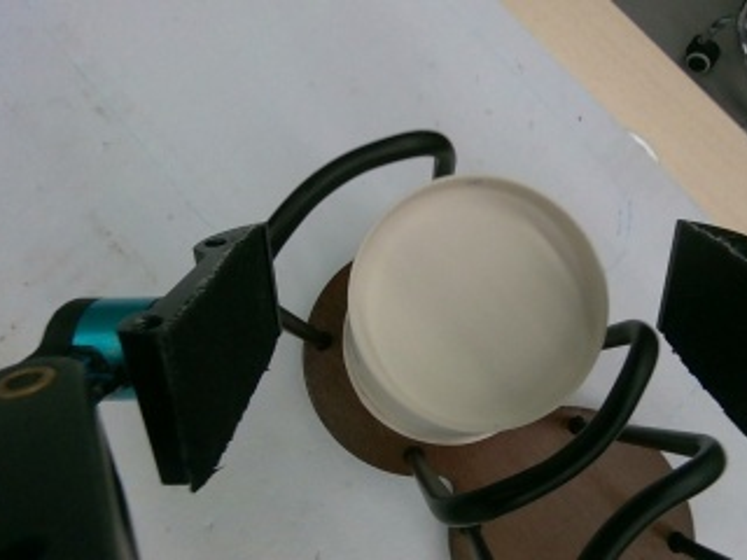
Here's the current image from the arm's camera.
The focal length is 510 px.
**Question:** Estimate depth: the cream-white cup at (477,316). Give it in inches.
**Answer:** around 4.1 inches

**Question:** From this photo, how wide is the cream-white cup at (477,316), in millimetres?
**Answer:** around 54 millimetres

